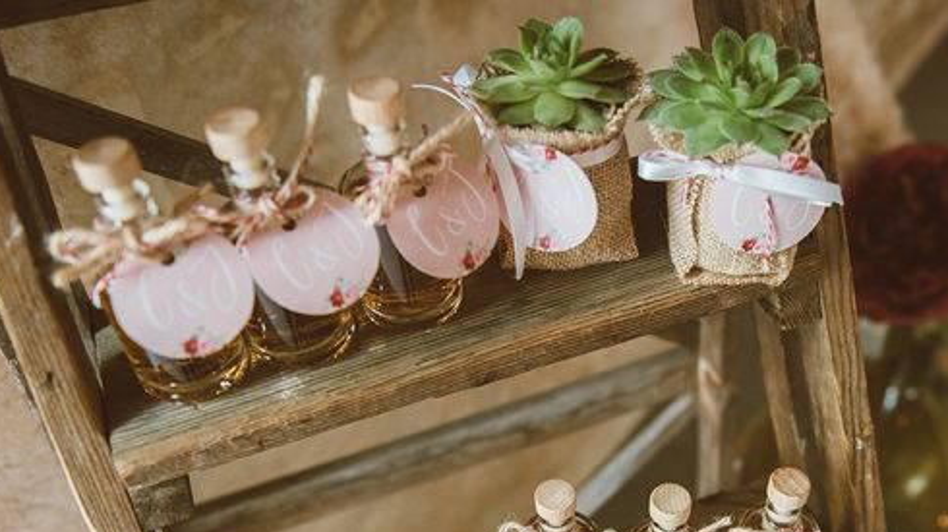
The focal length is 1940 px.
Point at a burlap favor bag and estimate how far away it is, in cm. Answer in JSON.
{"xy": [602, 180], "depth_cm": 90.9}
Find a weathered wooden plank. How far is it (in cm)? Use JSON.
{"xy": [424, 358], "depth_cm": 88.3}
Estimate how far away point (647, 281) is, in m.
0.918
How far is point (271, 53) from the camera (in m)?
1.062
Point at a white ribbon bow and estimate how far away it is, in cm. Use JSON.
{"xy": [740, 177], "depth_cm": 88.3}
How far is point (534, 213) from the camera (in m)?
0.906
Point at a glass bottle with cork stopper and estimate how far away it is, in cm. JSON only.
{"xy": [169, 291], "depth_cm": 83.5}
